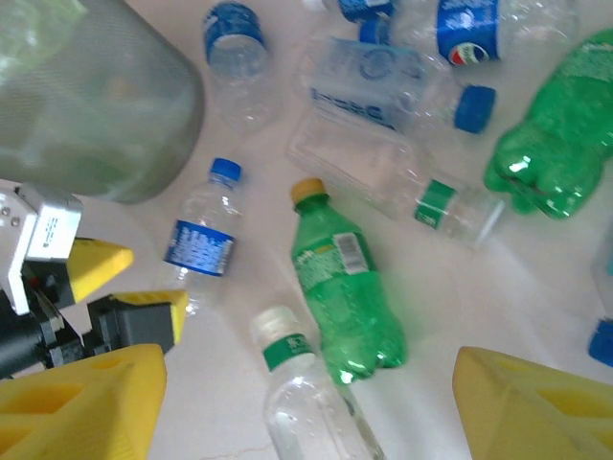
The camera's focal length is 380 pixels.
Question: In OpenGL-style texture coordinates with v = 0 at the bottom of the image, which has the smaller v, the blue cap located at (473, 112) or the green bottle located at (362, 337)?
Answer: the green bottle

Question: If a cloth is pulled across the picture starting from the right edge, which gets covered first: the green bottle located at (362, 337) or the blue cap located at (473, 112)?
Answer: the blue cap

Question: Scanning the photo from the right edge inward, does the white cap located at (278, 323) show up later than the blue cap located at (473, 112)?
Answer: yes

